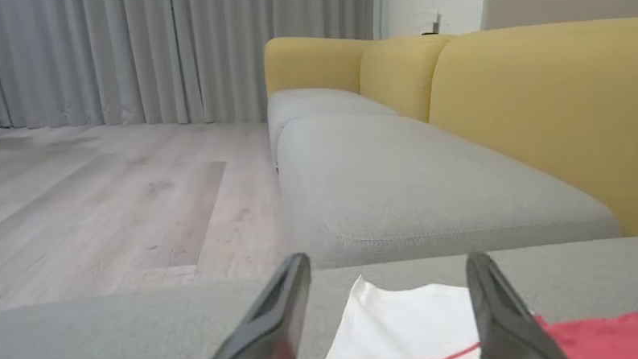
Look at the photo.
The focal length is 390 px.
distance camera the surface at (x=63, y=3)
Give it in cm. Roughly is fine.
Approx. 326 cm.
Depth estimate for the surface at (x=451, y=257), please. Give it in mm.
Approx. 413 mm.
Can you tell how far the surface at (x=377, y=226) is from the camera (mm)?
Approx. 575 mm.
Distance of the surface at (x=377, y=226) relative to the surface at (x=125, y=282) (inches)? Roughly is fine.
Approx. 32 in.
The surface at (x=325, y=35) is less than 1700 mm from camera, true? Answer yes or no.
No.
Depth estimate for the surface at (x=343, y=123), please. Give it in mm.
Approx. 1308 mm.
